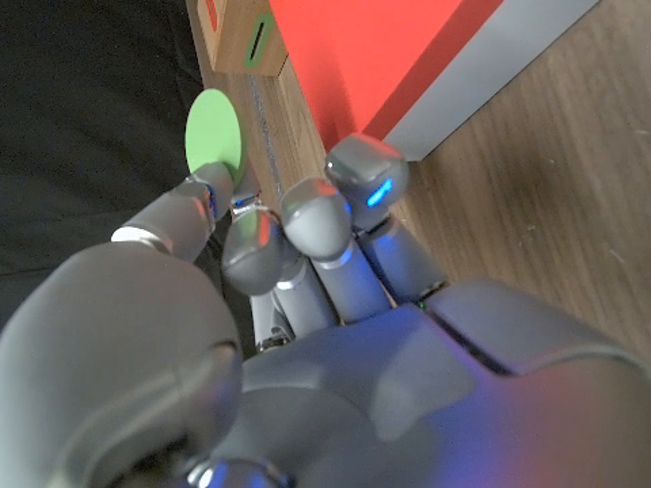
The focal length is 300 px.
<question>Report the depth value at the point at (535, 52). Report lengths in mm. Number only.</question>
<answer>171</answer>
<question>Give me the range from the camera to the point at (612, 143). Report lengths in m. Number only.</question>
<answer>0.160</answer>
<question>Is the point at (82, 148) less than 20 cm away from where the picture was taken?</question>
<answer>No.</answer>
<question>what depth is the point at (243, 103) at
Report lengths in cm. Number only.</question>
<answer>50.0</answer>
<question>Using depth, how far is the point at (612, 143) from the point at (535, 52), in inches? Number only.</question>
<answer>2.1</answer>
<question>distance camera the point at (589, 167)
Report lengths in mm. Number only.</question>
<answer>167</answer>
